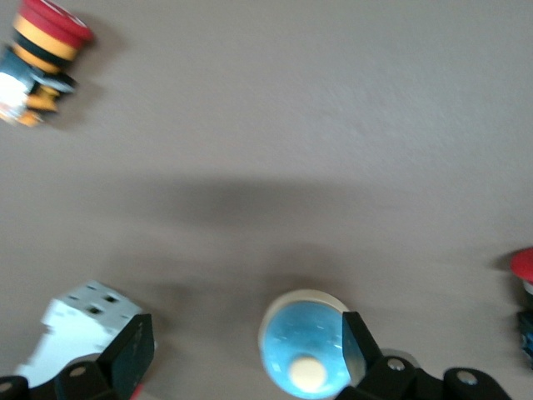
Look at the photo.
wrist camera vertical offset from the gripper axis to the blue bell at (304,350)
=> 1 in down relative to the gripper axis.
Where along the depth axis is the blue bell at (304,350), counting from the camera?
=> Roughly 7 in from the viewpoint.
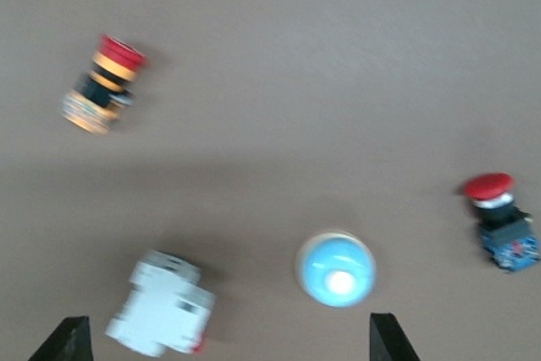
Where along the depth axis is the bell, counting from the camera?
=> Roughly 15 in from the viewpoint.
